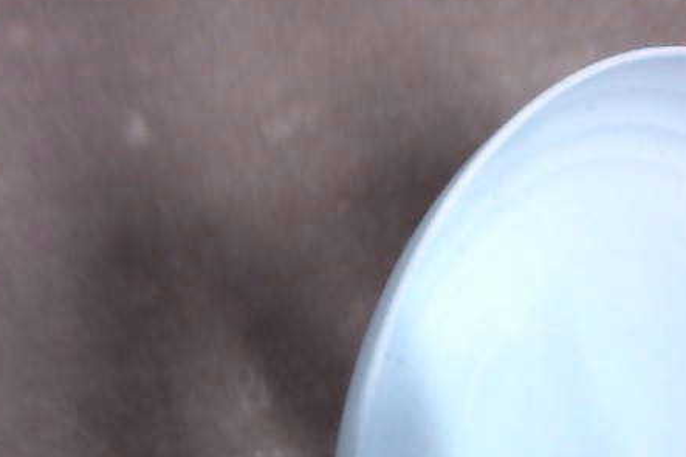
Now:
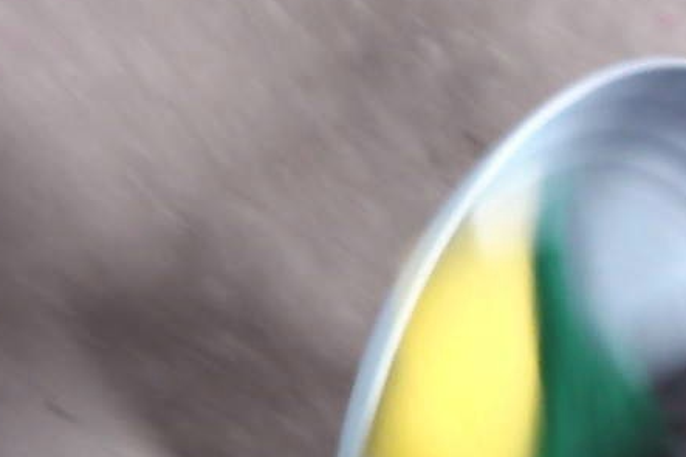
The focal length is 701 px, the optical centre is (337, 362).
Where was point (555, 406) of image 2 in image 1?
out of view
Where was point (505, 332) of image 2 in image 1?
out of view
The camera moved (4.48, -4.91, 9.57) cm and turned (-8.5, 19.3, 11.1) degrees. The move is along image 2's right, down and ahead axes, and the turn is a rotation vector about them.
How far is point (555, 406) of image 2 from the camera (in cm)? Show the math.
In image 1: out of view, so can't triangulate
Estimated depth ~ 17.9 cm
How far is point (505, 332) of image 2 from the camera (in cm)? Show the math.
In image 1: out of view, so can't triangulate
Estimated depth ~ 16.7 cm
